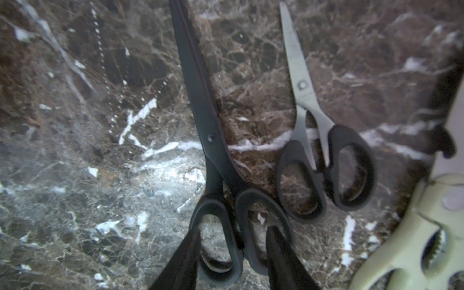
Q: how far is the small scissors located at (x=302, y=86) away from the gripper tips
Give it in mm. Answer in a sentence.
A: Measured at the fingertips, my distance to the small scissors located at (x=302, y=86) is 90 mm.
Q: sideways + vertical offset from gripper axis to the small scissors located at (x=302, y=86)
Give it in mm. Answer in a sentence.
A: The alignment correction needed for the small scissors located at (x=302, y=86) in the gripper's own frame is 39 mm right and 75 mm up.
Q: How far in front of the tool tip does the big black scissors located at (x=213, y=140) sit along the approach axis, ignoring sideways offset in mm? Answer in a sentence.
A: Ignoring sideways offset, the big black scissors located at (x=213, y=140) are ahead of the fingertips along the gripper's axis by 25 mm.
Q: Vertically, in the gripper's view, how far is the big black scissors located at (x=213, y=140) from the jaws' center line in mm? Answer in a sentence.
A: In the eye-in-hand camera, the up/down gap between the gripper's aim and the big black scissors located at (x=213, y=140) is 47 mm up.
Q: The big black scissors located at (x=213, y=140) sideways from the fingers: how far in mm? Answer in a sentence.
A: To be in line with the big black scissors located at (x=213, y=140), the fingertips should slide 11 mm left.
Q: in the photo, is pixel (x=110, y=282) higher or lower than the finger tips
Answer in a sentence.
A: In the photo, pixel (x=110, y=282) appears lower than the finger tips.
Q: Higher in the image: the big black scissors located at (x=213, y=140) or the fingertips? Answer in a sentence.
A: The big black scissors located at (x=213, y=140) is higher in the image.
